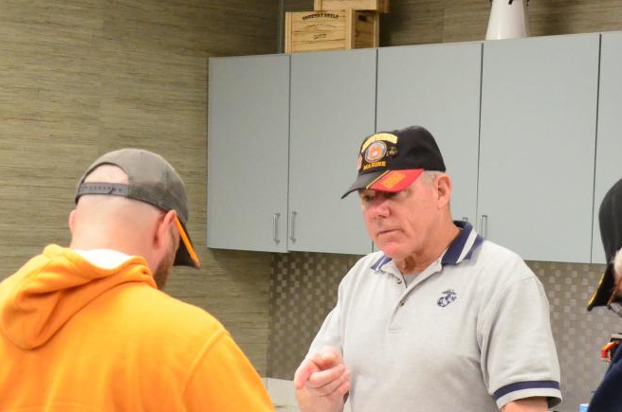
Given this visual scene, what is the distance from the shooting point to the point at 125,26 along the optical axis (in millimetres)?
4881

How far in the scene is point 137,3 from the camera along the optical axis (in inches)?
193

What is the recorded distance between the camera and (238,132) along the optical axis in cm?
503

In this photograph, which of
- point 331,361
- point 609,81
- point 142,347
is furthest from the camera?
point 609,81

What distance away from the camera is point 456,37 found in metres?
4.91

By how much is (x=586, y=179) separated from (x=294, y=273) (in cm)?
163

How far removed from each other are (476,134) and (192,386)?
295 centimetres

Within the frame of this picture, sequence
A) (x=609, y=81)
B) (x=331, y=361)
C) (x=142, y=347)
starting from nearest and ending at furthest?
(x=142, y=347) < (x=331, y=361) < (x=609, y=81)

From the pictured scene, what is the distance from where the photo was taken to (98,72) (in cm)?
480

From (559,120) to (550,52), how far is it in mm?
241

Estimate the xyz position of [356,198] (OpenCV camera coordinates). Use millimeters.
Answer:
(175, -28, 4623)

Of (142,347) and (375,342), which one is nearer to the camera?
(142,347)

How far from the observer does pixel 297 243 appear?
486 centimetres

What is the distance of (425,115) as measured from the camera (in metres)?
4.52

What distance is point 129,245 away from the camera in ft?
5.70

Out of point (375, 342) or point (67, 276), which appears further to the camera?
point (375, 342)

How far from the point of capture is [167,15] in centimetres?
500

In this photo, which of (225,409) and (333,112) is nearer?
(225,409)

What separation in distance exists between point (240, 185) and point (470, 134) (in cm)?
108

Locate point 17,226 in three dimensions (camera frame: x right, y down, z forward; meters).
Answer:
(-1.10, 0.08, 4.58)

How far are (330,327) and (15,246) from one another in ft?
6.95

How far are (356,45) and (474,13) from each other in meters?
0.49

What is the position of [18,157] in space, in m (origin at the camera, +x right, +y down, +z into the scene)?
(-1.10, -0.18, 4.58)
